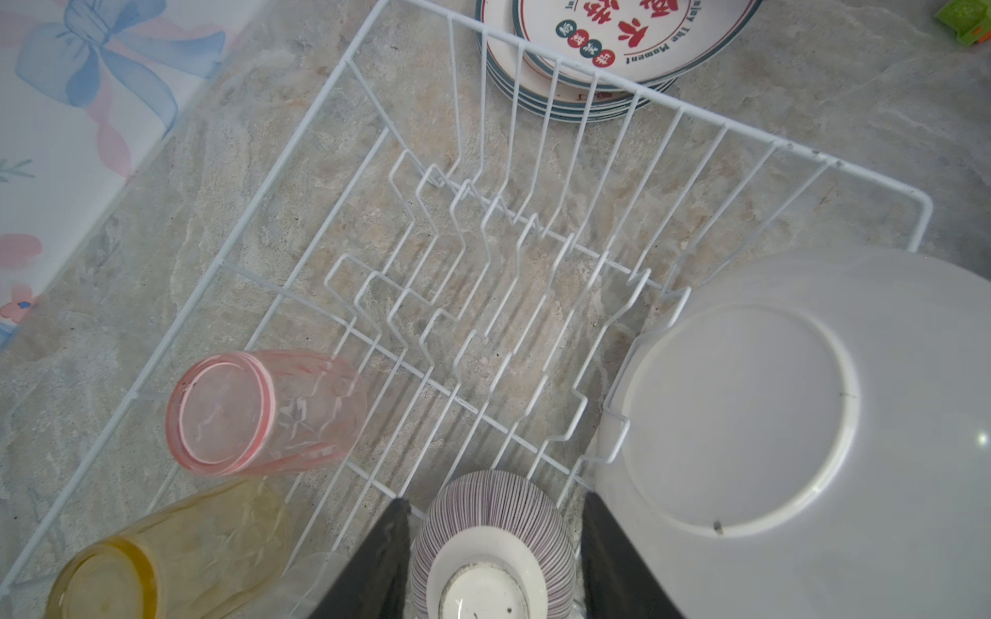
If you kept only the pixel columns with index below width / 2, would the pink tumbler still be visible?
Yes.
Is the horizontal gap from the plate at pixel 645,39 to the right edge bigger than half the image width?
No.
